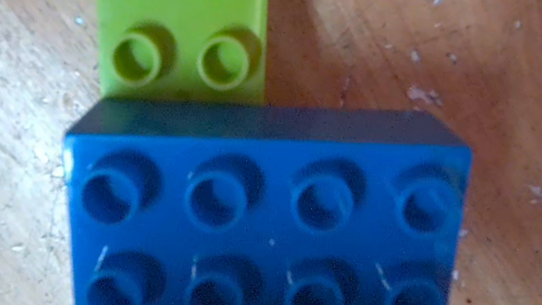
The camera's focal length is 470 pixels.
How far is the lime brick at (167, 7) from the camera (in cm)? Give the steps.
Real size ~ 3.0 cm
Opposite edges: (97, 5), (267, 11)
Size in the image = sqrt((267 - 97)**2 + (11 - 5)**2) = 170 px
Distance = focal length * real size / size in the image = 470 * 3.0 / 170 = 8.3 cm
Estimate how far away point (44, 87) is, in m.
0.107
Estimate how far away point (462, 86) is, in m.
0.110
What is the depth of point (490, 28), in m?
0.106
